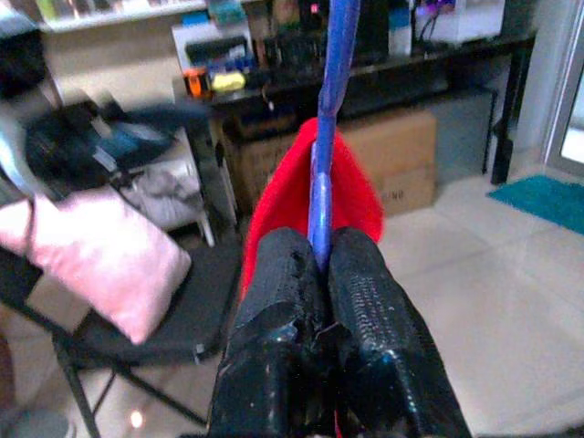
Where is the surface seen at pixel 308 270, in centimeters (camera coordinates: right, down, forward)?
(0.3, 1.1, 7.3)

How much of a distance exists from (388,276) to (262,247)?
0.093ft

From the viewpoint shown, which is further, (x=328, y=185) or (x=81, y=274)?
(x=81, y=274)

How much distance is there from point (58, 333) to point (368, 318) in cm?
83.0

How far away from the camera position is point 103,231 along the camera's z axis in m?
0.762

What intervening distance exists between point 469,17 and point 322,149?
1.576 m

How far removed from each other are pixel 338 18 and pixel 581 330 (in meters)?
1.272

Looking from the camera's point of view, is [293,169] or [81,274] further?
[81,274]

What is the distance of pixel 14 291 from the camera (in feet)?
2.204

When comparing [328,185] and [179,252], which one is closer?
[328,185]

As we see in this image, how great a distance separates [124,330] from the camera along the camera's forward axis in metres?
0.775

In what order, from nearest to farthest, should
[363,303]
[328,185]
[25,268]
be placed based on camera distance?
[363,303] → [328,185] → [25,268]

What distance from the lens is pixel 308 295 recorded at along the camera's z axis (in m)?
0.066

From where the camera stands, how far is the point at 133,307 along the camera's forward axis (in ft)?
2.502

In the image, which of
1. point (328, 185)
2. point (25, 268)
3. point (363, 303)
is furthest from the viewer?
point (25, 268)

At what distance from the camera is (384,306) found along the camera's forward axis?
6.3 cm

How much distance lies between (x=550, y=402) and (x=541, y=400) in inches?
0.68

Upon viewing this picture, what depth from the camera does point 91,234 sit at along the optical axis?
0.739m

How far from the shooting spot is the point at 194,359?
2.453 feet

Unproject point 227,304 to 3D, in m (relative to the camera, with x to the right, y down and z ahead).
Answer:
(-0.149, 0.212, 0.852)

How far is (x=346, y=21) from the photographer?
7.6 centimetres

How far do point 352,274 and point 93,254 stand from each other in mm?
787

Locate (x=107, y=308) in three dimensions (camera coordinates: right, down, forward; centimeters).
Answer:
(-37.9, 19.6, 75.0)
